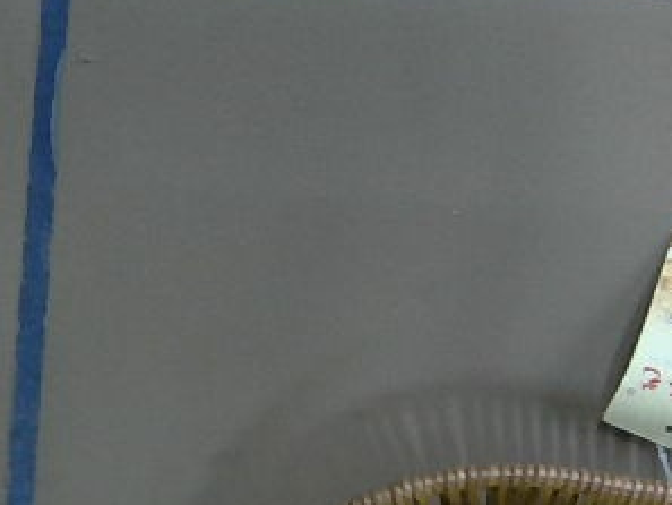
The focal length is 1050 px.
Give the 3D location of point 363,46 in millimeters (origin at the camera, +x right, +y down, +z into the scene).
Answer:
(9, -70, 359)

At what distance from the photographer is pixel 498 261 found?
1.177 ft

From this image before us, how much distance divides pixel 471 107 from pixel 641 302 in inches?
3.44

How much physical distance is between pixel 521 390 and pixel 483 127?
0.090 m

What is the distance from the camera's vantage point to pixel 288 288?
0.359 meters

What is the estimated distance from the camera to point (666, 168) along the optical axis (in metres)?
0.359

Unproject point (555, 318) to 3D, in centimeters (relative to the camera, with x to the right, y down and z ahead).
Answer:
(7.4, 2.2, 35.9)

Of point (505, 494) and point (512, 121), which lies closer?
point (505, 494)

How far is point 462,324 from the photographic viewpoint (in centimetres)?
35.9

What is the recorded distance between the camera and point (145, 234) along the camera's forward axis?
35.9cm

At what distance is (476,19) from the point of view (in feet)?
1.177

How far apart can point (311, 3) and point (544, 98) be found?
8.6 cm

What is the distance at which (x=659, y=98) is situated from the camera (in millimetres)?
359

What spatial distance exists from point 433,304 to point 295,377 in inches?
2.10

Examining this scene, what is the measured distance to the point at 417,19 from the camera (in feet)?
1.177

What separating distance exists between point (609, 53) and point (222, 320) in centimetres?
16.0

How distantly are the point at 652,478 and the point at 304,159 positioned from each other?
0.160 m

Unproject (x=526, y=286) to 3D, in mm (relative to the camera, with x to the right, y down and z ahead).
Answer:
(64, 12, 359)

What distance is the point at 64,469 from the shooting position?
0.359 meters

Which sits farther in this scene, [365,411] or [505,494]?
[365,411]
